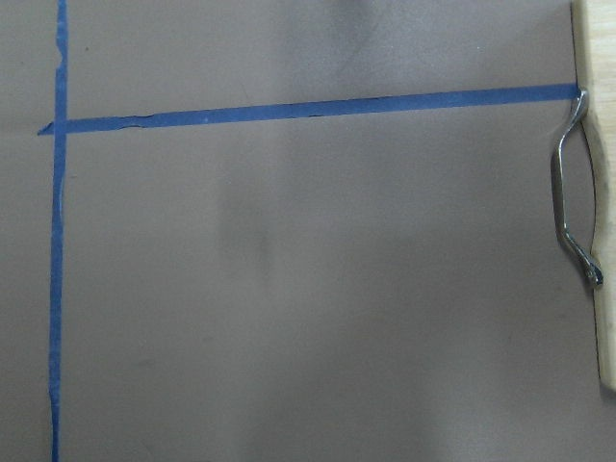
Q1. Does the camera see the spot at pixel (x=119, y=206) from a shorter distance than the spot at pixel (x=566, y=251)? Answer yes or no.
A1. No.

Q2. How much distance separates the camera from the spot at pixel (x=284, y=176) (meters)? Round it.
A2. ~0.30 m.

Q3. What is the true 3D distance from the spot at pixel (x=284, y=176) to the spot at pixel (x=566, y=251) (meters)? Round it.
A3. ~0.18 m.

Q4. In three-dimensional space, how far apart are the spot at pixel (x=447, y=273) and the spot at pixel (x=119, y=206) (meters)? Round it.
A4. ~0.23 m.

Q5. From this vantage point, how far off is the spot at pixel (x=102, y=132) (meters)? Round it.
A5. ~0.33 m.

